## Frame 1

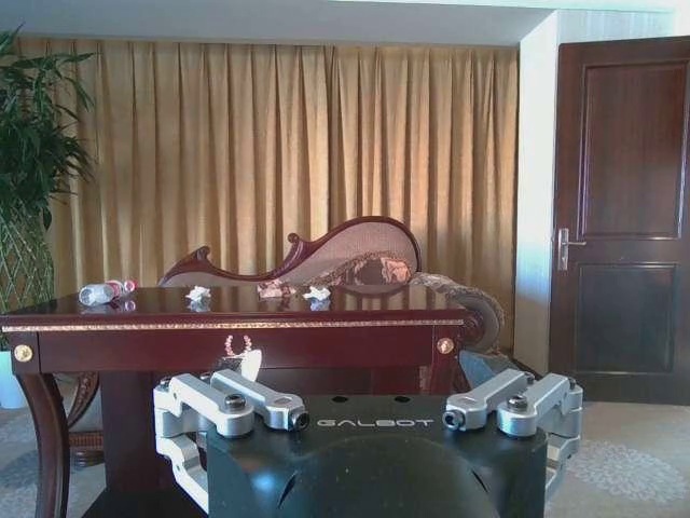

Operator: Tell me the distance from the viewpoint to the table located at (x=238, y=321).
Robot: 1.08 metres.
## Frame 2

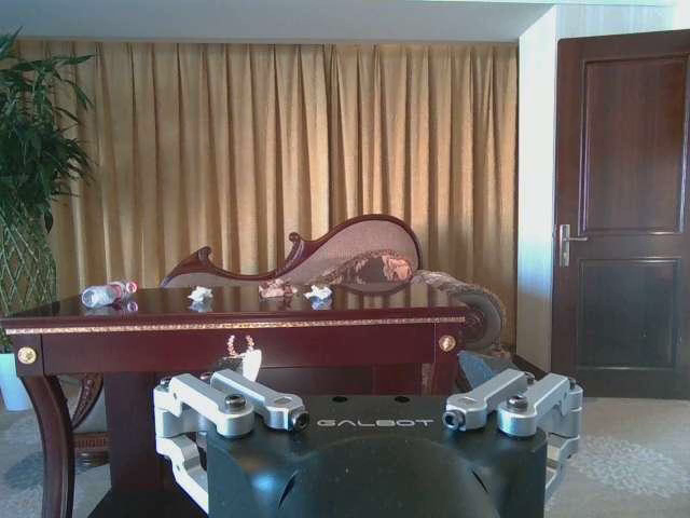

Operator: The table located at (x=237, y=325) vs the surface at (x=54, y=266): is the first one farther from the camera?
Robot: No.
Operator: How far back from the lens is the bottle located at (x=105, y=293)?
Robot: 1.15 metres.
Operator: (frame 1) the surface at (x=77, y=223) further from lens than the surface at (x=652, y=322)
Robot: Yes.
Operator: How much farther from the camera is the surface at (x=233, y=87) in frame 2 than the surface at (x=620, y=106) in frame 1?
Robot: 0.80 metres.
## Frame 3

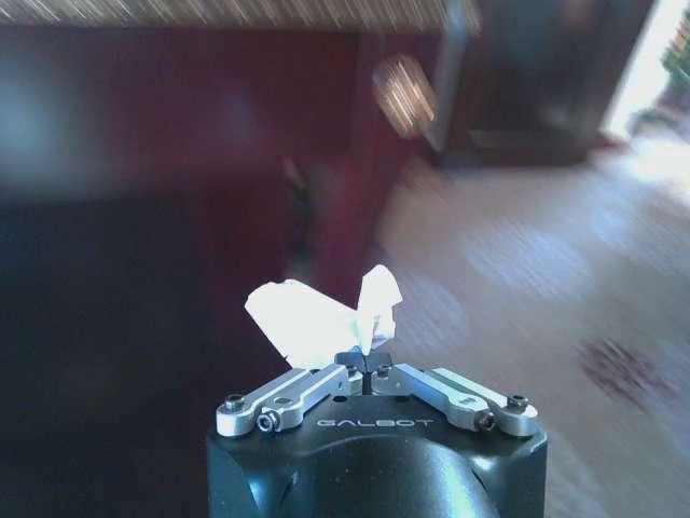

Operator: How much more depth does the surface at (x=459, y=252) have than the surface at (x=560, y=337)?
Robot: 0.29 metres.
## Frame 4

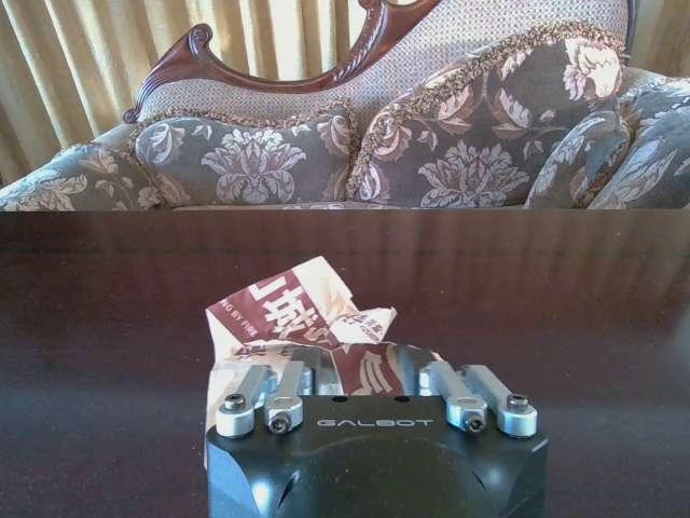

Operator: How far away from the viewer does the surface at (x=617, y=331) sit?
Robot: 0.24 metres.
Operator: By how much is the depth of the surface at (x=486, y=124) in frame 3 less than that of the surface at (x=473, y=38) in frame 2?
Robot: 1.10 metres.
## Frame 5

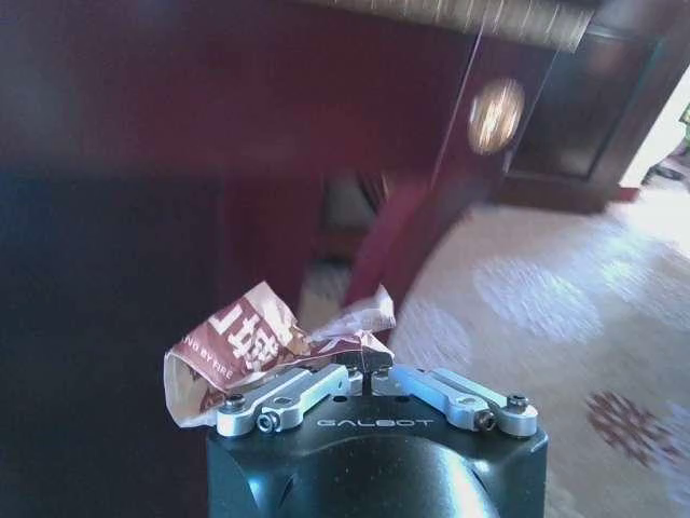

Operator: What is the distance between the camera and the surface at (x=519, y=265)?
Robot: 1.59 metres.
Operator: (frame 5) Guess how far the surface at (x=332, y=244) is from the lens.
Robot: 1.29 metres.
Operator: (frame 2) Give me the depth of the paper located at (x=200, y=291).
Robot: 1.23 metres.
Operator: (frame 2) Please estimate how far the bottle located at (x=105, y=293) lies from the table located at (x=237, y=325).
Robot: 0.39 metres.
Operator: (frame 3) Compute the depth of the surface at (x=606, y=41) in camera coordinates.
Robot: 1.79 metres.
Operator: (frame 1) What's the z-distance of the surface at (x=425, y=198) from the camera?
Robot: 3.31 metres.
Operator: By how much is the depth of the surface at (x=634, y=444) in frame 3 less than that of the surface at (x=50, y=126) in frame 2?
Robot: 1.60 metres.
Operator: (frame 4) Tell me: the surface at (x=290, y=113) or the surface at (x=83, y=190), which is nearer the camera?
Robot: The surface at (x=83, y=190).
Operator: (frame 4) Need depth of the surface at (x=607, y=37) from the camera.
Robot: 1.11 metres.
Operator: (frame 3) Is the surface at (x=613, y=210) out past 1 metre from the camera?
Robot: Yes.
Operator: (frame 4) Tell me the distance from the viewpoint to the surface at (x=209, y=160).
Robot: 1.30 metres.
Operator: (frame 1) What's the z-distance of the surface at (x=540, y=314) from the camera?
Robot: 2.59 metres.
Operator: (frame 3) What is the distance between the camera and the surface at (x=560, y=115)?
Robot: 1.95 metres.
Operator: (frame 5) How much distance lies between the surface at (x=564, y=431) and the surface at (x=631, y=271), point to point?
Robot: 1.04 metres.
